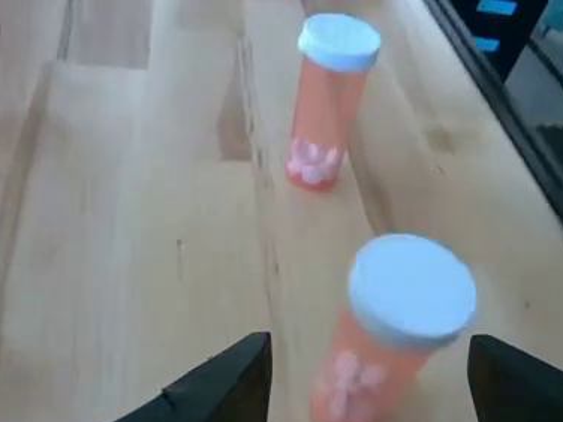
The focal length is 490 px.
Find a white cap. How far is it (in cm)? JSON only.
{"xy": [340, 42], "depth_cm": 16.0}
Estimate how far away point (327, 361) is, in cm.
14.1
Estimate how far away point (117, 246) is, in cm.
16.5
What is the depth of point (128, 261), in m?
0.16
